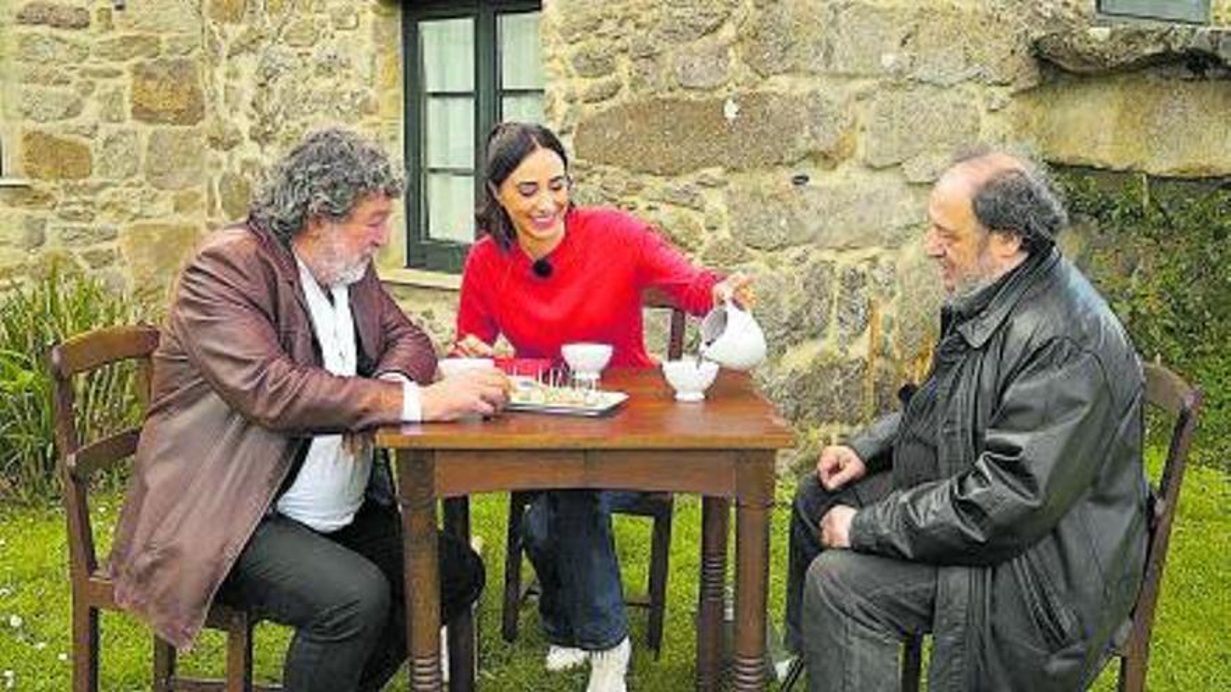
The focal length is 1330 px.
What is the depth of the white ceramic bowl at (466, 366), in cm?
277.1
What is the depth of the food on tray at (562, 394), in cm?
273.5
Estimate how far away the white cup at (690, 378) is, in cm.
281.8
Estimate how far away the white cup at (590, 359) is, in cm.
291.8
